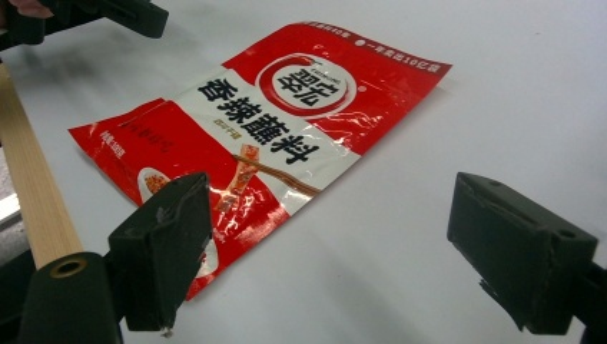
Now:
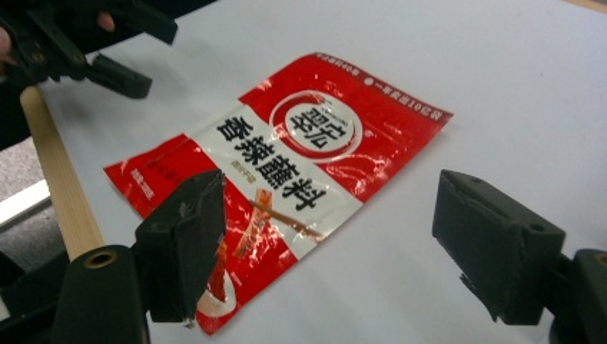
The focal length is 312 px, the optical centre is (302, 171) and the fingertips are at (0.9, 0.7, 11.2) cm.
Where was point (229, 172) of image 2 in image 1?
[211, 129]
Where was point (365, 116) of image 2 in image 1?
[358, 74]
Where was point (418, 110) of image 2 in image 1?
[414, 65]
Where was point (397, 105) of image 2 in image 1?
[391, 62]
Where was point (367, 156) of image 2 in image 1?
[362, 111]
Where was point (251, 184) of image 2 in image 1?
[235, 140]
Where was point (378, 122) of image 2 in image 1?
[372, 78]
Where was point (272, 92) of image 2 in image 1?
[258, 57]
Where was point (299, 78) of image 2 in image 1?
[286, 43]
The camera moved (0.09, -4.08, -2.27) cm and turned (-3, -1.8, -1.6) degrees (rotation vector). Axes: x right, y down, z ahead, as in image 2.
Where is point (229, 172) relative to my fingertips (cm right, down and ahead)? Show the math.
Match in image 1: (211, 129)
Lens distortion: small
Corrected for the turn = (211, 129) rotated by (3, 1.8, 1.6) degrees = (222, 110)
Shift in y = 110 − 172 = -62 px
Pixels from centre = 110 − 171 = -61 px
Depth = (focal length × move down − pixels from centre × move ahead) / shift = (312 × (-4.08) − (-61) × (-2.27)) / (-62) = (-1272.96 − 138.47) / (-62) = -1411.43 / (-62) = 22.8 cm
Right of the camera = (x − centre x) × depth / focal length = (229 − 302) × 22.8 / 312 = -5.3 cm
Down from the camera = (y − centre y) × depth / focal length = (172 − 171) × 22.8 / 312 = 0.1 cm
From the fingertips = (right, down, depth) − fingertips = (-5.3, 0.1, 22.8) − (0.9, 0.7, 11.2) = (-6.2, -0.6, 11.6) cm
Between the fingers? no
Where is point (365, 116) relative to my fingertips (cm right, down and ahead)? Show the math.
Match in image 1: (358, 74)
Lens distortion: small
Corrected for the turn = (358, 74) rotated by (3, 1.8, 1.6) degrees = (372, 57)
Shift in y = 57 − 116 = -59 px
Pixels from centre = 57 − 171 = -114 px
Depth = (focal length × move down − pixels from centre × move ahead) / shift = (312 × (-4.08) − (-114) × (-2.27)) / (-59) = (-1272.96 − 258.78) / (-59) = -1531.74 / (-59) = 26.0 cm
Right of the camera = (x − centre x) × depth / focal length = (365 − 302) × 26.0 / 312 = 5.2 cm
Down from the camera = (y − centre y) × depth / focal length = (116 − 171) × 26.0 / 312 = -4.6 cm
From the fingertips = (right, down, depth) − fingertips = (5.2, -4.6, 26.0) − (0.9, 0.7, 11.2) = (4.3, -5.3, 14.8) cm
Between the fingers? no
